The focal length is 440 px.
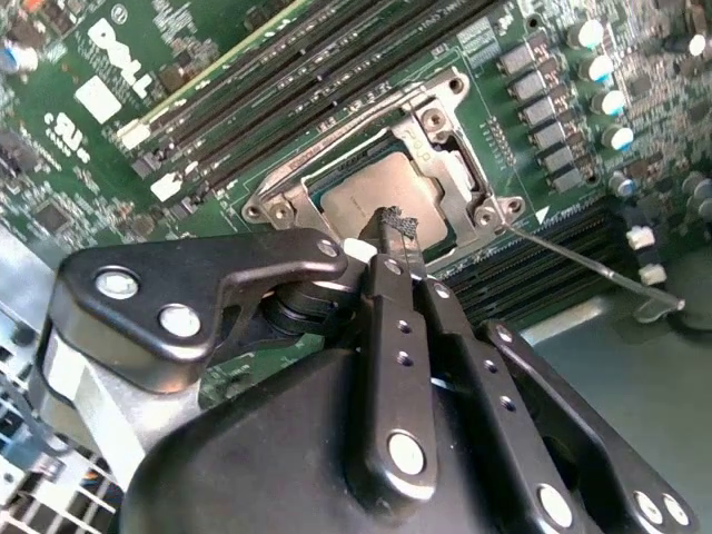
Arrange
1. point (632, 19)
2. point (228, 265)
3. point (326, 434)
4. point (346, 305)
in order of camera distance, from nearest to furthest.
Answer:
point (326, 434) < point (228, 265) < point (346, 305) < point (632, 19)

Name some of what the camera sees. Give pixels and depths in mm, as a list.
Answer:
- thin metal locking lever (602, 270): 141 mm
- cpu cover (458, 167): 167 mm

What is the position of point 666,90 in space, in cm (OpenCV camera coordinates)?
(11.5, -6.4, 16.1)

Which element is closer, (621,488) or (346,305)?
(621,488)

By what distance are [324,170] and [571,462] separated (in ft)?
0.41

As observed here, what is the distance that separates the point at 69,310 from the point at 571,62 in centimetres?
17.0

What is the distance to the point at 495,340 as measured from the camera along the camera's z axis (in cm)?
11.3

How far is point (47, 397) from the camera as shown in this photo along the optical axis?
7.7 cm

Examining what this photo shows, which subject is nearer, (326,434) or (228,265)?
(326,434)

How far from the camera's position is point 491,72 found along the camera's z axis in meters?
0.16

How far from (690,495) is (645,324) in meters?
0.07

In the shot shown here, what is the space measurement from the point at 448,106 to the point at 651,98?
0.08 metres

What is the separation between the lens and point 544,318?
21.4 cm

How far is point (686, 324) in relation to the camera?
17.3 centimetres

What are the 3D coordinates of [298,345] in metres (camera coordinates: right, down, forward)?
(-0.028, 0.041, 0.221)

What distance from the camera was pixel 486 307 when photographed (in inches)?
8.07

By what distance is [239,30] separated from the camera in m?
0.15

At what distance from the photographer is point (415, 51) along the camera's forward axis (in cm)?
15.3
